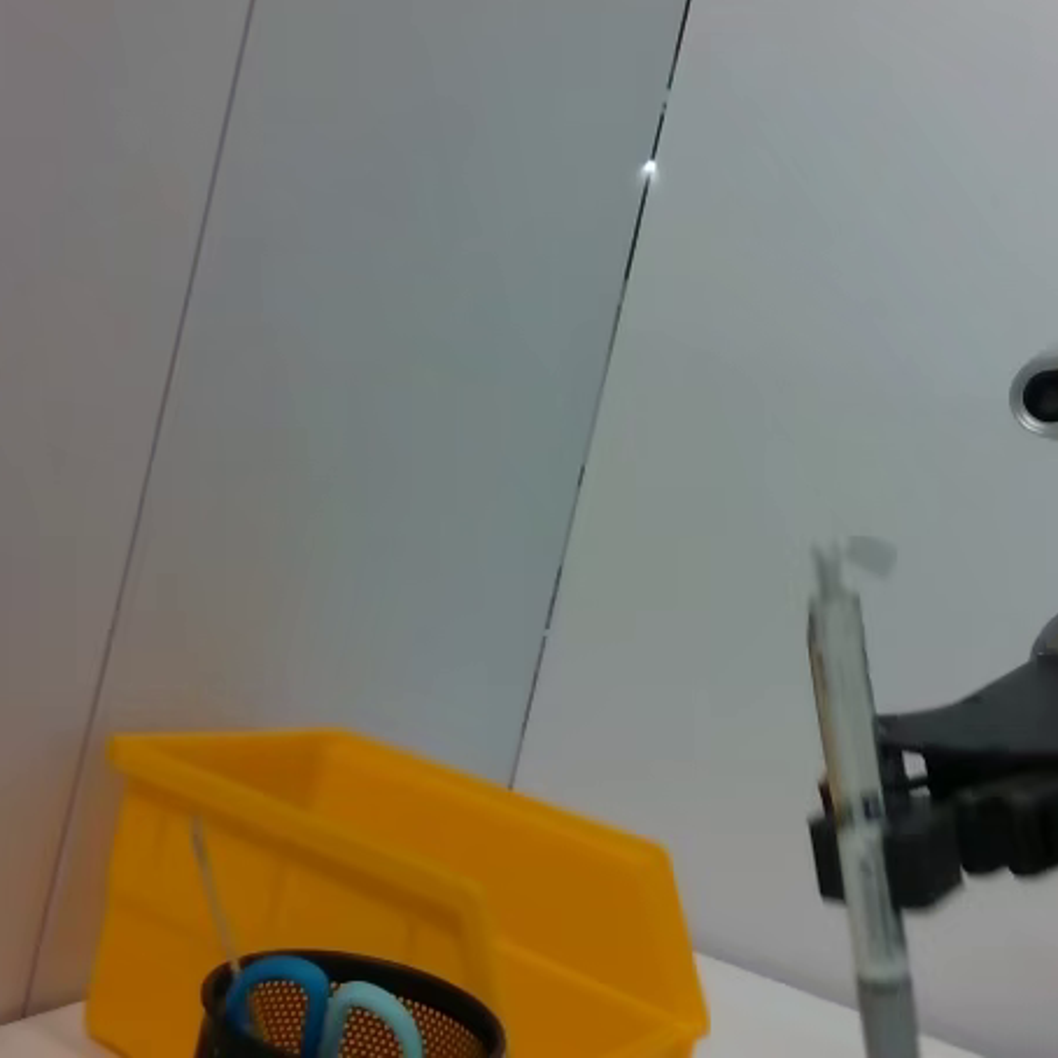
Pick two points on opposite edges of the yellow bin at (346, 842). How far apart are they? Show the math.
Real size ≈ 22.6 cm
Edges: (108, 893), (676, 893)
Size in the image = 676 − 108 = 568 px
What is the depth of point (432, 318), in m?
0.76
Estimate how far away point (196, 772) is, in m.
0.54
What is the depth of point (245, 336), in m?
0.62
